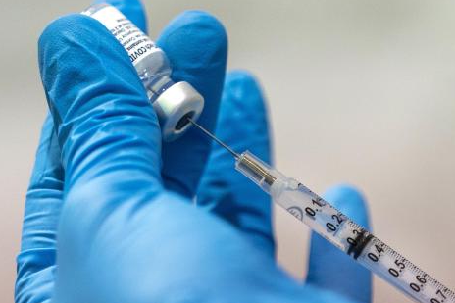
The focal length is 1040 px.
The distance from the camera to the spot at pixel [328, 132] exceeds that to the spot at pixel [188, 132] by 0.085 m.
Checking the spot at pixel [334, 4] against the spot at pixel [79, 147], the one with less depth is the spot at pixel [79, 147].
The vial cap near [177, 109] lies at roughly 0.234 m from the camera.
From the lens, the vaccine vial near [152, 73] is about 0.239 m away.
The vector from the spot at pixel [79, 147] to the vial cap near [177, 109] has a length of 0.025 m.
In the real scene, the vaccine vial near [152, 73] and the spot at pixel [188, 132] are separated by 0.017 m, point to point.
